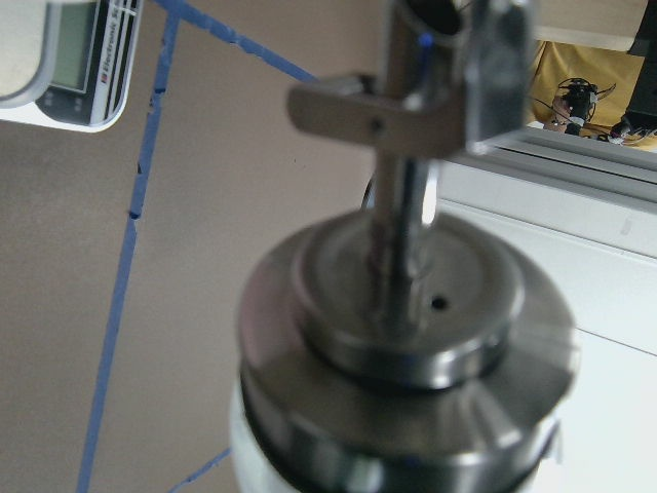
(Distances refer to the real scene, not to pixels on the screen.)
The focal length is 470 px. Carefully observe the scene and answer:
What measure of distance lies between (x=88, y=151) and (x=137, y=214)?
54 millimetres

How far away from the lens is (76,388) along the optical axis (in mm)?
298

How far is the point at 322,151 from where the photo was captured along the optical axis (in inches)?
19.85

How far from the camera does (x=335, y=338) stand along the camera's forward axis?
0.107 metres

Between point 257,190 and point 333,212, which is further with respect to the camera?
point 333,212

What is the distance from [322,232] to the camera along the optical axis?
129 millimetres

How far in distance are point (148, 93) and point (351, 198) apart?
14.58 inches

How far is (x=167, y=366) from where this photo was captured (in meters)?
0.375

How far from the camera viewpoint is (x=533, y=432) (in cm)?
10.2

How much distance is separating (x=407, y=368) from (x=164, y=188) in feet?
0.828

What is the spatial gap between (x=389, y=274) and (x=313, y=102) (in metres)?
0.044

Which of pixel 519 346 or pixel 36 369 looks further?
pixel 36 369

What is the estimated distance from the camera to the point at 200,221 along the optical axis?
0.356m

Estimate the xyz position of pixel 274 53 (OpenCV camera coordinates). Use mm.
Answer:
(-44, -151, 375)

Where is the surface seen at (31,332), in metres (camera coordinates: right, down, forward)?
(-0.161, 0.047, 0.256)

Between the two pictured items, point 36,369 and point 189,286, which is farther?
point 189,286

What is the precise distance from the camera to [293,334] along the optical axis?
0.116 metres

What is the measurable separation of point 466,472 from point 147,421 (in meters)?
0.337

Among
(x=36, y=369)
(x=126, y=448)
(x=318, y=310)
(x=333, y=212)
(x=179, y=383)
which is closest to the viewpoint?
(x=318, y=310)

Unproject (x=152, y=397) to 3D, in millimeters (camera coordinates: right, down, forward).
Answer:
(-138, 119, 370)

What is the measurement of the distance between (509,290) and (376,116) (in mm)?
54

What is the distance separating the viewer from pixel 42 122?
8.07 inches

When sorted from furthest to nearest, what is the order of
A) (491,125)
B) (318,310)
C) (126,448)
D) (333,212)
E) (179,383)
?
(333,212) → (179,383) → (126,448) → (318,310) → (491,125)
